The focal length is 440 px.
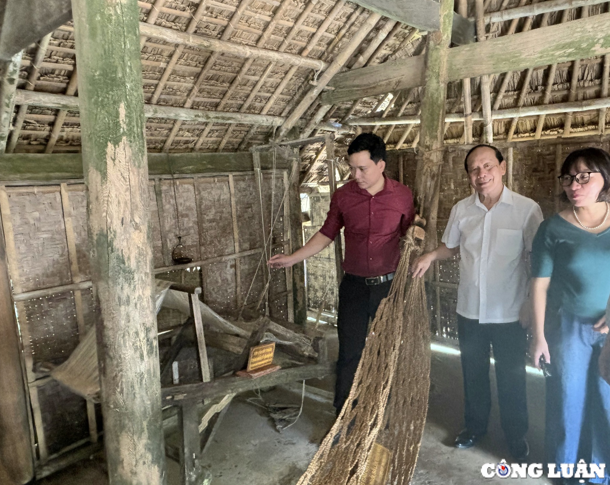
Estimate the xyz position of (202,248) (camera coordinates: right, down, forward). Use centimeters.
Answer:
(-79, 5, 341)

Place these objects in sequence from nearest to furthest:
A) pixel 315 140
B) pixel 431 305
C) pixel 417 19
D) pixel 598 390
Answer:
pixel 598 390 → pixel 417 19 → pixel 315 140 → pixel 431 305

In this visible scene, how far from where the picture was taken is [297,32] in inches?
112

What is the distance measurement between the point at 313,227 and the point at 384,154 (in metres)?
3.32

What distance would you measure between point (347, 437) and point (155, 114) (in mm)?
2163

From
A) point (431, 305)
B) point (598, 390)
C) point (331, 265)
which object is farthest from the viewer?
point (331, 265)

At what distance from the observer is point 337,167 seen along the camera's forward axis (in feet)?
16.0

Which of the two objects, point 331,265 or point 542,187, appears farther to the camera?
point 331,265

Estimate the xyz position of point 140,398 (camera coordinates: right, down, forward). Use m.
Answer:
(-0.48, 0.45, 1.27)

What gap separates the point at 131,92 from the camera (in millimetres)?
1196

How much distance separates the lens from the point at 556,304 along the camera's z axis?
6.17 feet

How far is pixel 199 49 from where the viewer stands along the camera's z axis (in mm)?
2614

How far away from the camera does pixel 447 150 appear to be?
3.70 metres

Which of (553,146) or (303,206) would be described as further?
(303,206)

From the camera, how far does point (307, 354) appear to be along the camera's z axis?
260cm

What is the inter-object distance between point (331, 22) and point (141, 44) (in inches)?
48.0

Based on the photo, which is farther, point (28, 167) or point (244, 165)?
point (244, 165)

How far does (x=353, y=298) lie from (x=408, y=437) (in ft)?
2.61

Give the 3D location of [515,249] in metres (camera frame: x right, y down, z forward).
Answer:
(0.96, 0.03, 2.01)

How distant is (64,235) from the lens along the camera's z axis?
265cm

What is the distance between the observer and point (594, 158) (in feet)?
5.54

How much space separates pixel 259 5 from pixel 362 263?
162cm

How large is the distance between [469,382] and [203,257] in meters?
2.09
